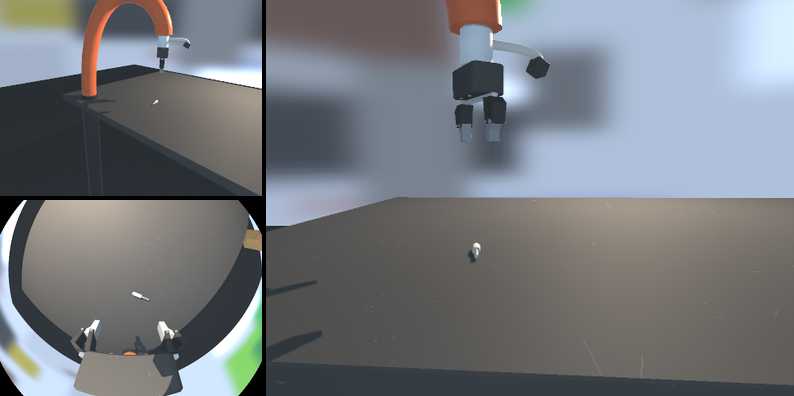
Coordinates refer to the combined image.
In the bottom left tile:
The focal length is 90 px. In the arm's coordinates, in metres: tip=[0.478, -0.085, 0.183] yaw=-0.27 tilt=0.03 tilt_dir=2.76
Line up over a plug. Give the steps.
Plug: pixel (139, 295)
Where the gripper would land: (131, 289)
Gap right in the picture ≈ 0.025 m
Gap up in the picture ≈ -0.017 m
Picture right, in the arm's axes = (cos(yaw), sin(yaw)) = (cos(-0.27), sin(-0.27)) = (0.964, -0.267)
Picture up, in the arm's axes = (-sin(yaw), cos(yaw)) = (0.267, 0.964)
Move = gap right * picture right + gap up * picture up = 0.025 * (0.964, -0.267) + (-0.017) * (0.267, 0.964) = (0.020, -0.023) m
New position = tip + move = (0.478, -0.085) + (0.020, -0.023) = (0.498, -0.108) m
Length of the move = sqrt(0.020^2 + (-0.023)^2) = 0.030 m
Lined up before moving (within 0.02 m)? 0.030 >= 0.02, so no
